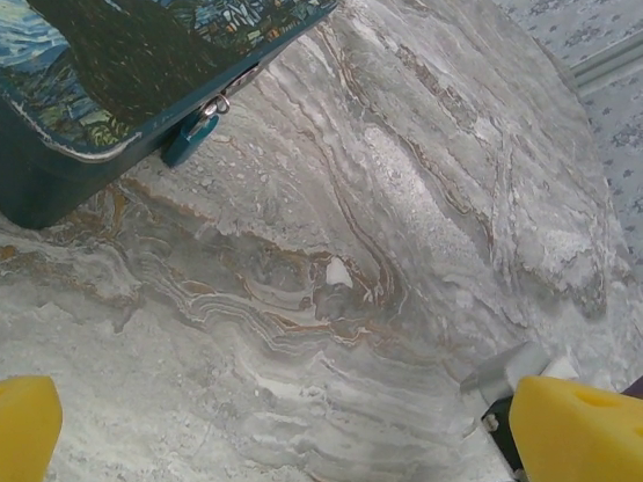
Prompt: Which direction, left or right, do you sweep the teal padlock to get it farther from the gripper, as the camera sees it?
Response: Left.

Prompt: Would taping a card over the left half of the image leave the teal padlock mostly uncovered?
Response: No.

